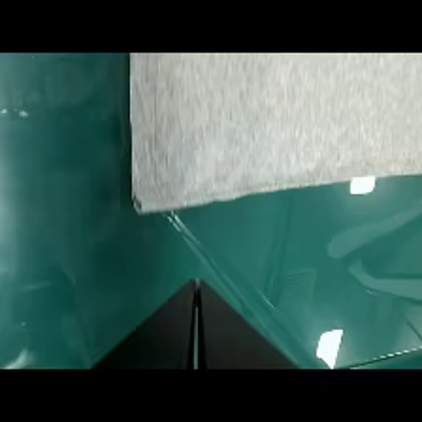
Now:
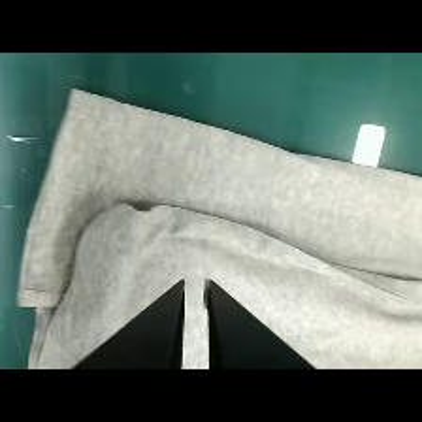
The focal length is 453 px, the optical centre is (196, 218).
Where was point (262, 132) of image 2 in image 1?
out of view
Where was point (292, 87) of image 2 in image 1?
out of view
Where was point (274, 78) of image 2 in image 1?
out of view
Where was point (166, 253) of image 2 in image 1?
out of view
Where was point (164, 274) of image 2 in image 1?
out of view
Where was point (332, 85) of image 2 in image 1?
out of view
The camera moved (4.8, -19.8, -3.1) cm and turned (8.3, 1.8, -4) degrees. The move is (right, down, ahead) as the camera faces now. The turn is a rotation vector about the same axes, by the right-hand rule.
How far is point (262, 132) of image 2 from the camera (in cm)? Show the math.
In image 1: out of view, so can't triangulate
Estimated depth ≈ 28.5 cm
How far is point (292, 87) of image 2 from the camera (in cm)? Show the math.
In image 1: out of view, so can't triangulate
Estimated depth ≈ 28.3 cm
